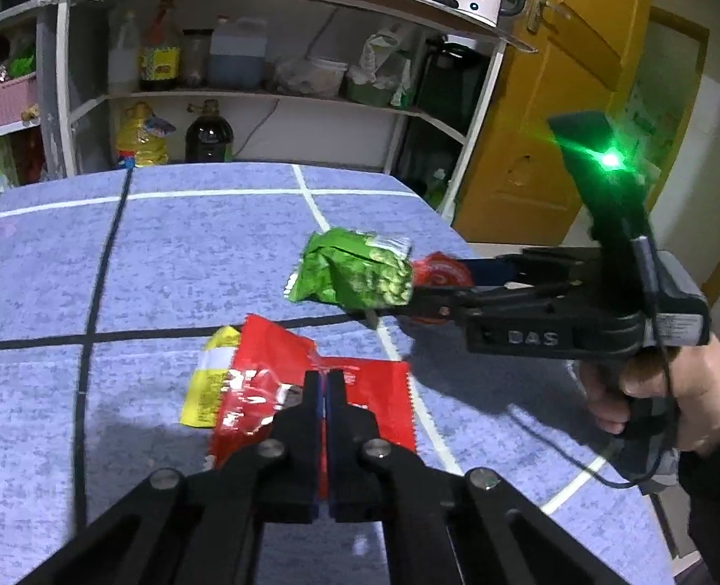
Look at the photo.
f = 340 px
Input: What's the range from the camera to point x=54, y=346?
Output: 127 millimeters
Input: What's the range from the camera to point x=281, y=145?
Output: 1120 millimeters
Input: What's the range from the camera to point x=462, y=69?
Output: 1004 millimeters
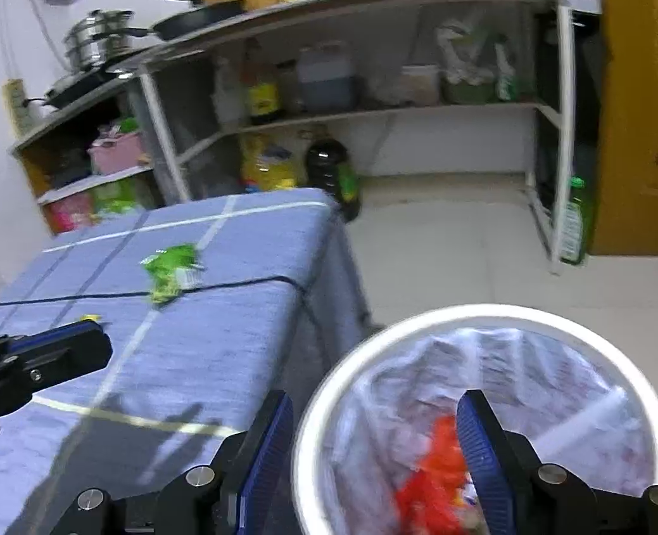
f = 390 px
Input: What's the range from the camera to point x=56, y=366?
Output: 126 millimeters
Input: What's the range from the camera to point x=268, y=213?
Output: 478 millimeters
Input: What's the range from the camera to point x=381, y=175?
Output: 1359 millimeters
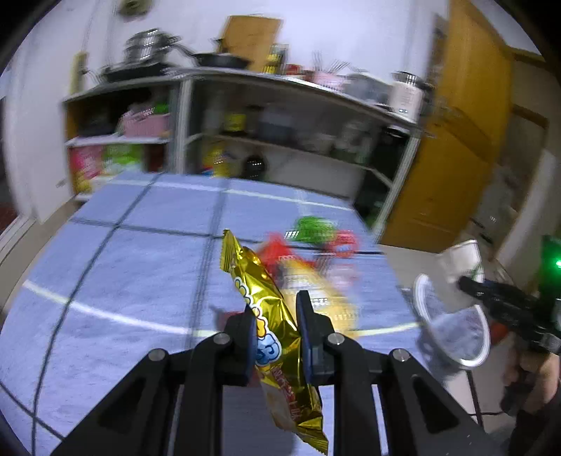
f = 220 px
Input: What's the range from the camera to point x=336, y=199?
Output: 514 millimeters
Input: What's the range from the camera to point x=390, y=257?
Output: 1155 millimeters
Input: What's the range from the camera to point x=143, y=351?
Output: 154 millimeters
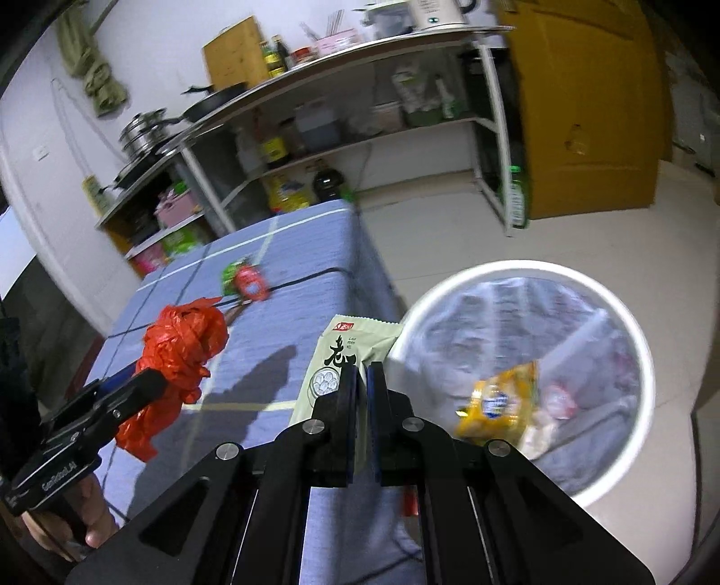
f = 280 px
Input: What's the range from the camera to point x=362, y=282?
Output: 349 millimeters
Input: What's the range from the camera to point x=393, y=145?
Output: 1094 millimeters
Input: What's the range from the camera to point x=457, y=83?
Output: 796 millimeters
